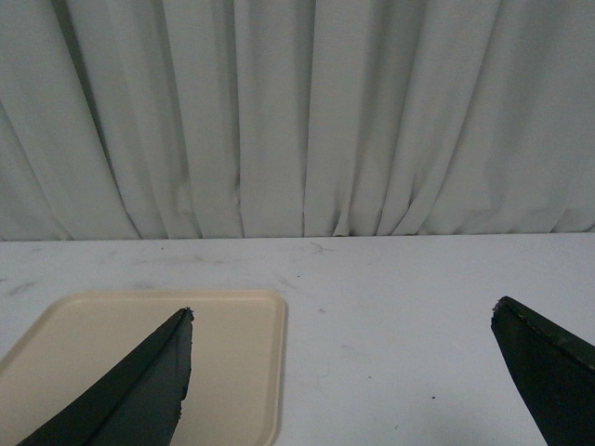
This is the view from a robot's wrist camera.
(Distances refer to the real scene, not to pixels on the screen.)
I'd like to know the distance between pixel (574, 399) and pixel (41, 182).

0.654 m

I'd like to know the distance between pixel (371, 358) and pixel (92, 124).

0.473 m

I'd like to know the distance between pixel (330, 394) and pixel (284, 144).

0.322 m

